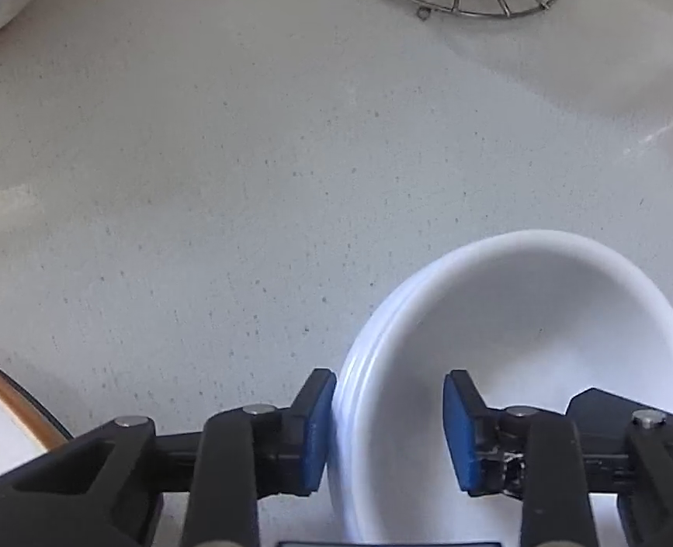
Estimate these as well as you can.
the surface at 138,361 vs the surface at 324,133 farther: the surface at 324,133
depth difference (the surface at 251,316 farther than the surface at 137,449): 10.5 centimetres
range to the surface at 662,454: 8.1 centimetres
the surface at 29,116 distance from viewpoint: 18.8 centimetres
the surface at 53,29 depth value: 19.7 centimetres
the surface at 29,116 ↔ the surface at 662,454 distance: 21.6 centimetres
